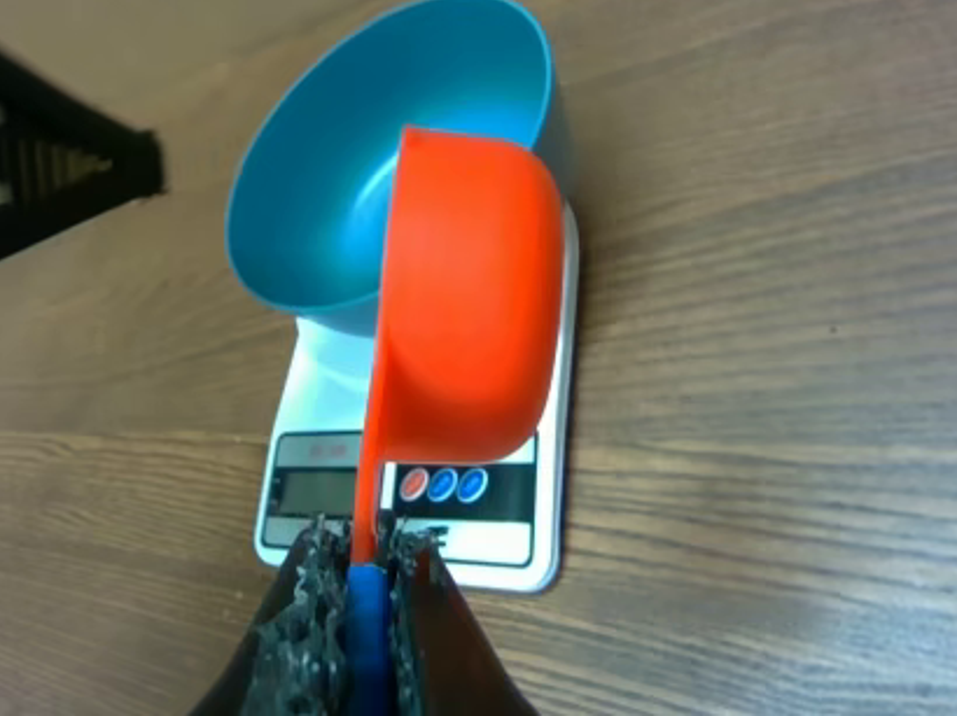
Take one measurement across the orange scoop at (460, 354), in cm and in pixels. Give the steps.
Real size: about 2.8 cm
Opposite edges: (377, 345), (551, 365)
Apparent size = sqrt((551 - 377)^2 + (365 - 345)^2) = 175 px
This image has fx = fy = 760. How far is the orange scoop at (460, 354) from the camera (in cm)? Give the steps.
Distance from the camera = focal length * real size / apparent size = 760 * 2.8 / 175 = 12.2 cm
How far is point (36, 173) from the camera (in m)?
0.21
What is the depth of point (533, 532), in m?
0.29
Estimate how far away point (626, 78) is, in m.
0.41
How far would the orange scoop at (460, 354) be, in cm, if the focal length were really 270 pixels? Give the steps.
Distance from the camera = focal length * real size / apparent size = 270 * 2.8 / 175 = 4.3 cm
